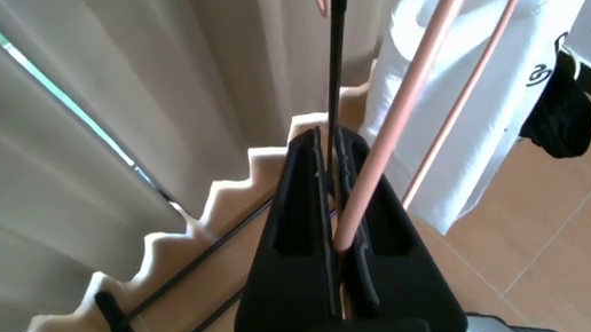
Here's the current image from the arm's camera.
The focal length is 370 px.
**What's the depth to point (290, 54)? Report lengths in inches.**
about 36.3 inches

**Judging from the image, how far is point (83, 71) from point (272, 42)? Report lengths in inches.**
about 15.9 inches

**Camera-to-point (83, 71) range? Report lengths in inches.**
about 22.5 inches

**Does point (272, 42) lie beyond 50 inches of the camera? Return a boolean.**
false

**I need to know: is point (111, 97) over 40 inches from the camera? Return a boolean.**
false

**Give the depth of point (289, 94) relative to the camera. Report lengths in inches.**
about 41.3 inches

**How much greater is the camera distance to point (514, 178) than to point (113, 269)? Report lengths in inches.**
about 6.8 inches

